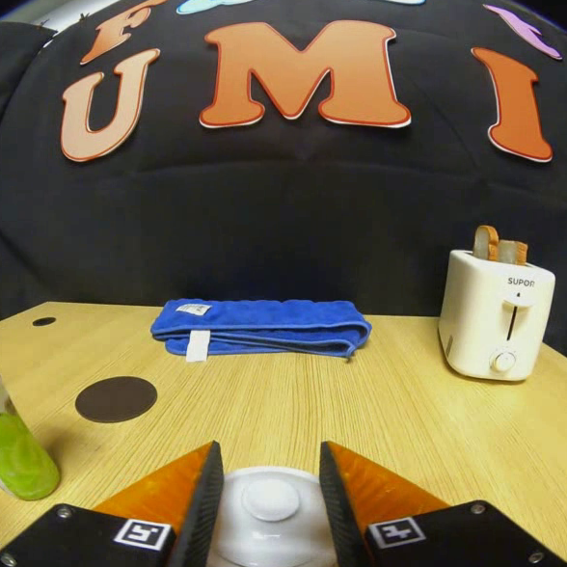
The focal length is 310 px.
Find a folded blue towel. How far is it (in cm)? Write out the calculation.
Position in the image: (259, 327)
Opposite edges: (151, 329), (369, 331)
Apparent span = sqrt((369 - 151)^2 + (331 - 329)^2) = 218 px
Actual span: about 34.6 cm
Distance = focal length * actual span / apparent span = 310 * 34.6 / 218 = 49.2 cm
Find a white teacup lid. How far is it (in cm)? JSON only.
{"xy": [264, 537], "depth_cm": 9.5}
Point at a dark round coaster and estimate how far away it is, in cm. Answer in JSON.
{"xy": [116, 398], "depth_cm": 30.5}
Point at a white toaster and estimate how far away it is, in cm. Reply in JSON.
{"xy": [496, 315], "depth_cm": 28.8}
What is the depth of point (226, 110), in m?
0.449
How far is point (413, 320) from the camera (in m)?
0.546
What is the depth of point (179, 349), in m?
0.442
